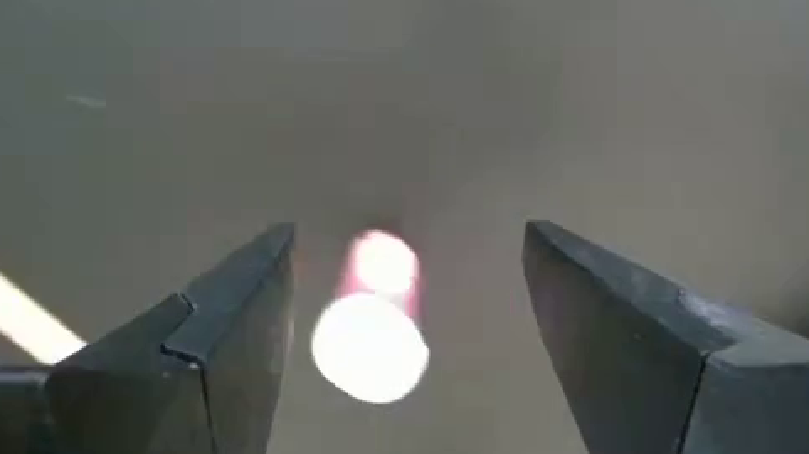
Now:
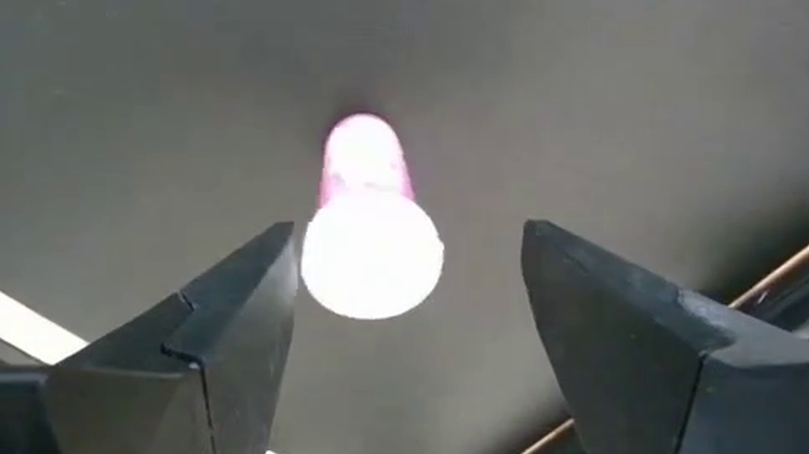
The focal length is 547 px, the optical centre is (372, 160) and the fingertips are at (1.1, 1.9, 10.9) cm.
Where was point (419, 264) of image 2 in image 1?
[407, 362]
